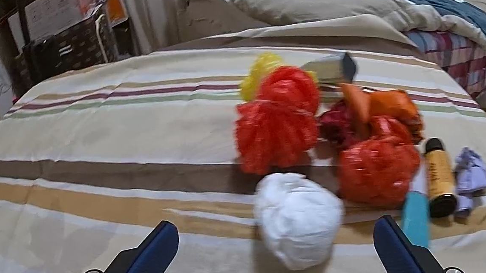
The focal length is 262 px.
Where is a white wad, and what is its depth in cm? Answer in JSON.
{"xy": [297, 220], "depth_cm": 13.0}
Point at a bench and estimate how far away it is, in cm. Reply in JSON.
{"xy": [101, 163], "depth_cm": 20.3}
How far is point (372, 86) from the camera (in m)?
0.291
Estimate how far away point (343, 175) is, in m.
0.162
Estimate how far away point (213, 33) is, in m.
1.096
